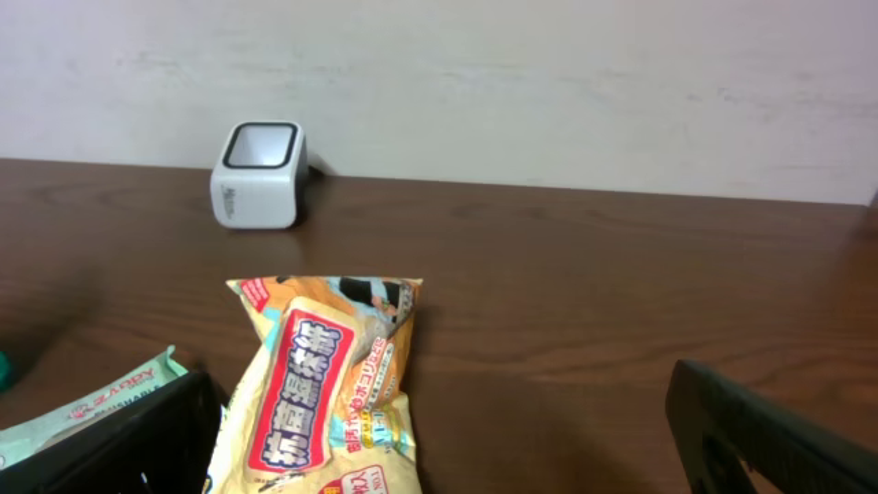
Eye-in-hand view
Q: How far forward along the approach axis does the pale green packet sit relative to the gripper's fingertips? Reply in plain English.
A: 9 centimetres or so.
Q: Could you work out how far sideways the hand must move to line up with the pale green packet? Reply in plain English.
A: I'd say 20 centimetres left.
